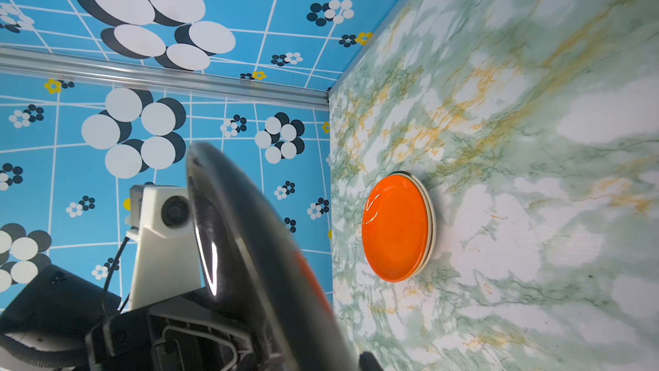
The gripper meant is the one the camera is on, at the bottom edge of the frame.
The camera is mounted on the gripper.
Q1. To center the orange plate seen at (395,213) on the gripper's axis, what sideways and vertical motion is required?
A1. 14.1 cm to the right; 8.1 cm down

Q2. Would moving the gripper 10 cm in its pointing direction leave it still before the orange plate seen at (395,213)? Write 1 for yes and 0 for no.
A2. 1

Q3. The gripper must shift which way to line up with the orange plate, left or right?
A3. Right

